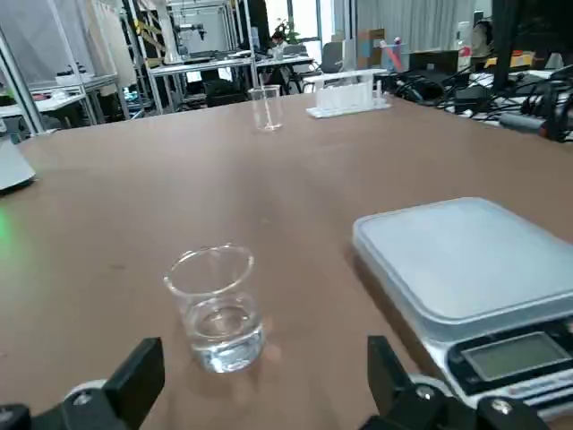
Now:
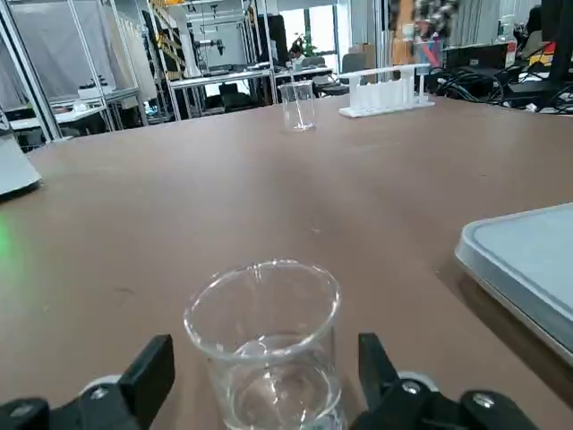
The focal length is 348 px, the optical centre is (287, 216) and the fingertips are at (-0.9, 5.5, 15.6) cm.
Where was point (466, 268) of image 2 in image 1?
[355, 251]
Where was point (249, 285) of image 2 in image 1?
[208, 260]
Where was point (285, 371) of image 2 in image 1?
[229, 315]
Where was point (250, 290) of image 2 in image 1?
[209, 263]
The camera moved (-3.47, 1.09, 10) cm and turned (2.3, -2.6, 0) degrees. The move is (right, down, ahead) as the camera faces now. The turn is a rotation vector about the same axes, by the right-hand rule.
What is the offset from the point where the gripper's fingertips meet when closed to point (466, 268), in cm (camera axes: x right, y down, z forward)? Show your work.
Match in image 1: (355, 251)
Lens distortion: small
Corrected for the turn = (355, 251) rotated by (-2.3, 2.6, 0) degrees = (372, 266)
Parallax in x = 372 - 466 = -94 px
Pixels from centre = 372 - 287 = 85 px
Depth = (focal length * move right - pixels from centre * move ahead) / parallax = (348 * (-3.47) - 85 * 10) / (-94) = (-1207.56 - 850) / (-94) = -2057.56 / (-94) = 21.9 cm
Right of the camera = (x - centre x) * depth / focal length = (466 - 287) * 21.9 / 348 = 11.3 cm
Down from the camera = (y - centre y) * depth / focal length = (268 - 216) * 21.9 / 348 = 3.3 cm
From the fingertips = (right, down, depth) - fingertips = (11.3, 3.3, 21.9) - (-0.9, 5.5, 15.6) = (12.2, -2.2, 6.3) cm
If I closed now, would that point be between the fingertips? no
